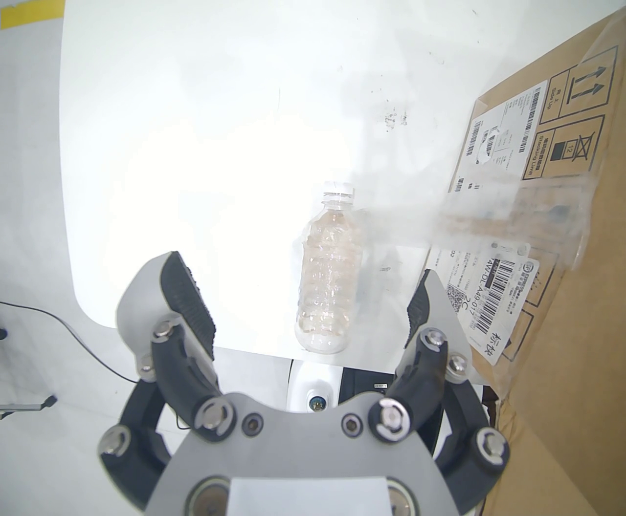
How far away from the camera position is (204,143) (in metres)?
0.263

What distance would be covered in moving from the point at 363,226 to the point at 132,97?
308mm

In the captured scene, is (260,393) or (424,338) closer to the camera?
(424,338)

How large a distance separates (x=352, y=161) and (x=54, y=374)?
1.840m

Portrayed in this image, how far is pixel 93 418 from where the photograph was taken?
1220 millimetres

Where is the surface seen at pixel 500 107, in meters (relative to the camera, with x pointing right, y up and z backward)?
(0.168, 0.131, -0.186)

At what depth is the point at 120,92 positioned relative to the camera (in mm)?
254

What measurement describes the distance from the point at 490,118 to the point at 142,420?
1.023 ft

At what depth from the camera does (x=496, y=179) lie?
18.0cm

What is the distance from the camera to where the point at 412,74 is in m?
0.230

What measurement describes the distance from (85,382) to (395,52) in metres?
1.787

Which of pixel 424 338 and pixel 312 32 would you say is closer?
pixel 424 338

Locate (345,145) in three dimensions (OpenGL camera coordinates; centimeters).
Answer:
(4.6, 12.5, -25.3)

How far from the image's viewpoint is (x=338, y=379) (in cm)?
65.1

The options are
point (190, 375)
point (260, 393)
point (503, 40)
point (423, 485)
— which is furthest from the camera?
point (260, 393)

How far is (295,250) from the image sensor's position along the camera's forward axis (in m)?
0.288

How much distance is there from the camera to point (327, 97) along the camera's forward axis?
242mm

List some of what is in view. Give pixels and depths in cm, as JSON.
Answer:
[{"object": "table", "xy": [171, 146], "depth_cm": 26.6}]
